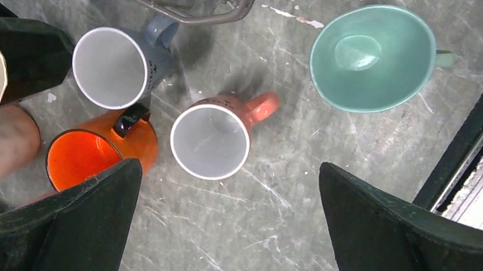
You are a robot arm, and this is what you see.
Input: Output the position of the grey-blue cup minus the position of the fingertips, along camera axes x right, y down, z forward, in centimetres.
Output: -11.2, -8.1, 17.5
